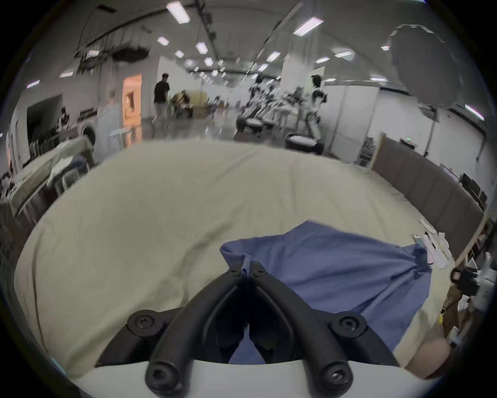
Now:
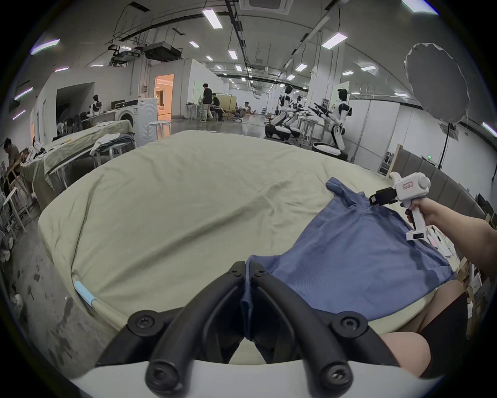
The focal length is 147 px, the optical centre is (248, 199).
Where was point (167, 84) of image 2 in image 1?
[136, 85]
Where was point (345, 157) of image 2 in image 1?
[321, 147]
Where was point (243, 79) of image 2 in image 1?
[215, 73]
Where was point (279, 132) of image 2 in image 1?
[251, 125]
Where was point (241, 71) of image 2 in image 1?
[212, 65]
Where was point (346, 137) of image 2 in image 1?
[322, 125]
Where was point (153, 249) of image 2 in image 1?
out of view
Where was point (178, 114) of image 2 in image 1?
[148, 116]
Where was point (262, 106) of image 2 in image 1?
[236, 99]
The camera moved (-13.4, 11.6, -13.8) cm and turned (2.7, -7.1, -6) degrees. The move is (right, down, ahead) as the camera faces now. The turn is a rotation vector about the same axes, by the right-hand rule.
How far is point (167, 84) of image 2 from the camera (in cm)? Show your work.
Match in image 1: (136, 85)
Lens distortion: too large to triangulate
Estimated depth ≈ 501.8 cm
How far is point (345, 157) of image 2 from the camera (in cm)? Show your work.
Match in image 1: (321, 147)
Lens distortion: too large to triangulate
Estimated depth ≈ 239.3 cm
